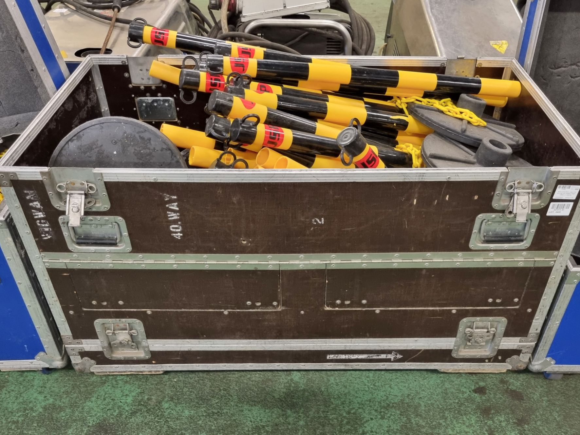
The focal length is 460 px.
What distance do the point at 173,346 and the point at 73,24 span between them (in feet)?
5.91

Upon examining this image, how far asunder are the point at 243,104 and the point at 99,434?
1.08 m

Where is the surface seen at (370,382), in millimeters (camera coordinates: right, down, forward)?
(267, 550, 1547)

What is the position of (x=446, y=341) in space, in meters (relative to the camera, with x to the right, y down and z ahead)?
(0.51, 0.40, 1.50)

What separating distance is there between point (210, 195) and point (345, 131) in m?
0.41

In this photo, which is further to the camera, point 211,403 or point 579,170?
point 211,403

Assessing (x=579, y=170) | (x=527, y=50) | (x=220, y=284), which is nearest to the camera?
(x=579, y=170)

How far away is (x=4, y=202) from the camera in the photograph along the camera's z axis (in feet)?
4.36

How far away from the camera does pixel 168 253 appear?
1.30 metres

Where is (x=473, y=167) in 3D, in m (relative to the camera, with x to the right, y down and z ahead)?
(0.49, -0.13, 1.24)

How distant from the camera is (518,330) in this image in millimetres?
1468

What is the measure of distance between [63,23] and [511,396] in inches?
102

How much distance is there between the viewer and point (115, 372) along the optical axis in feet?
5.15

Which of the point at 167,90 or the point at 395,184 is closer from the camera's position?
the point at 395,184

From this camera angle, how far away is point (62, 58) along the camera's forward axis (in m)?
1.75

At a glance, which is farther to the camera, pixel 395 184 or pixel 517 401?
pixel 517 401

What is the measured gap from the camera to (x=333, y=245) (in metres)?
1.29

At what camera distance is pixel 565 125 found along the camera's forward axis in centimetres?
136

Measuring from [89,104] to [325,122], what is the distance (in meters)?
0.84

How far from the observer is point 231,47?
1.60 metres

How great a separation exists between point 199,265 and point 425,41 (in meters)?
1.50

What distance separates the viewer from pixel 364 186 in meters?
1.18

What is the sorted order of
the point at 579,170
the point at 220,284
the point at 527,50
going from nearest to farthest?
the point at 579,170
the point at 220,284
the point at 527,50
